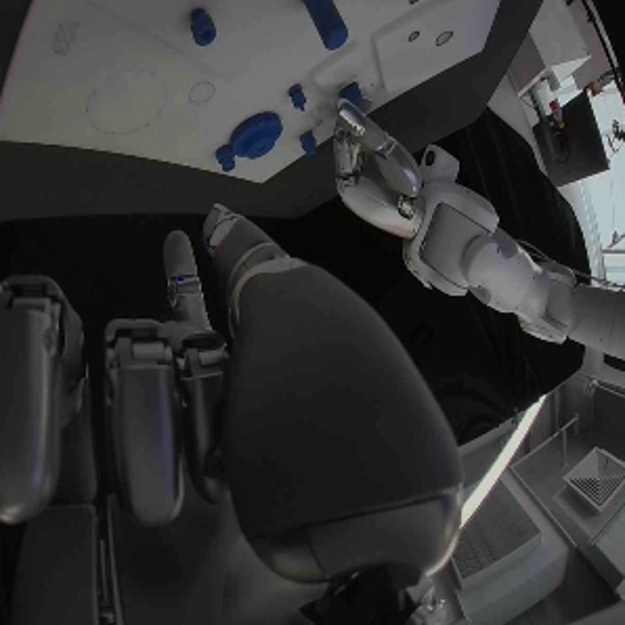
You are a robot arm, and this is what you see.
1. Point column 472, row 173 — depth?
~1.245 m.
2. What's the z-distance of point column 477, row 158 from the camera?
~1.242 m.
3. distance from camera to point column 51, row 103?
~0.108 m.
